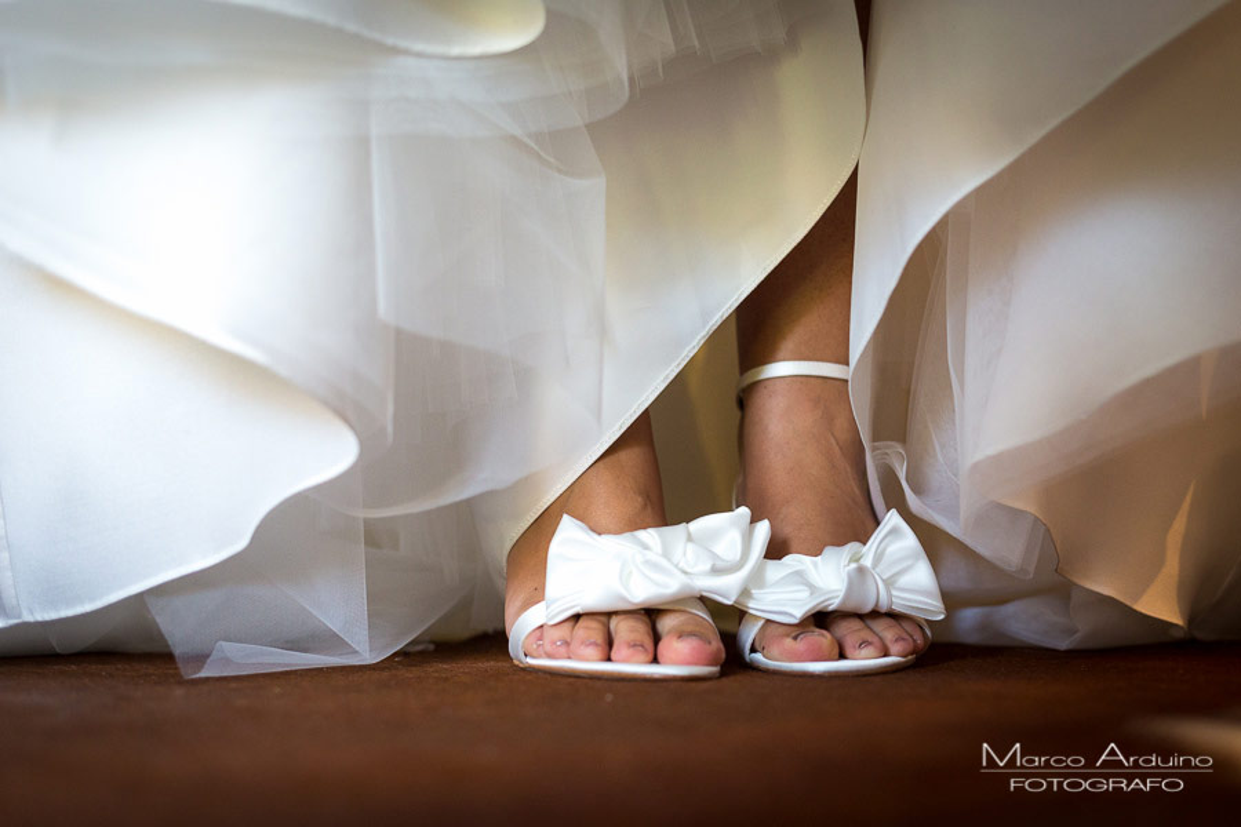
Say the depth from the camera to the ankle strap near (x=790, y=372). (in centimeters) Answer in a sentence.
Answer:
The camera is separated from the ankle strap near (x=790, y=372) by 74.1 cm.
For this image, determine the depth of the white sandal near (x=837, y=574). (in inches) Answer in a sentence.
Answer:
The white sandal near (x=837, y=574) has a depth from the camera of 25.6 in.
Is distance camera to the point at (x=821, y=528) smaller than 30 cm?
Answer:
No
